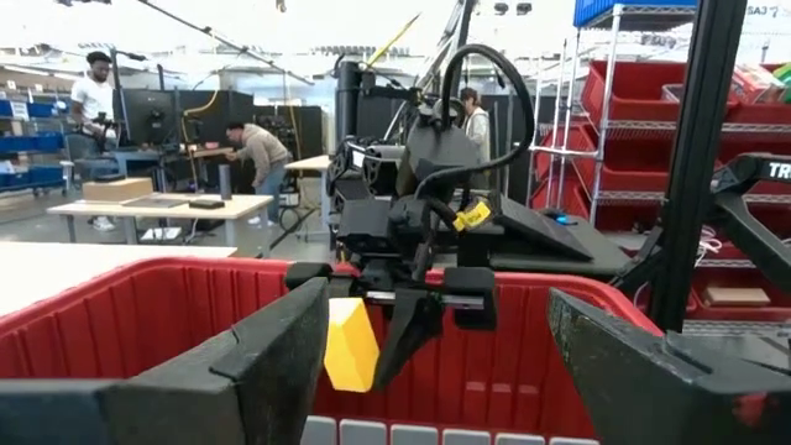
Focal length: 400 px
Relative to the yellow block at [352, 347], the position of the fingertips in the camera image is higher.
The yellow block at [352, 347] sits 186 mm from the gripper's fingertips.
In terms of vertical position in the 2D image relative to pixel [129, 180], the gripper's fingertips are further down.
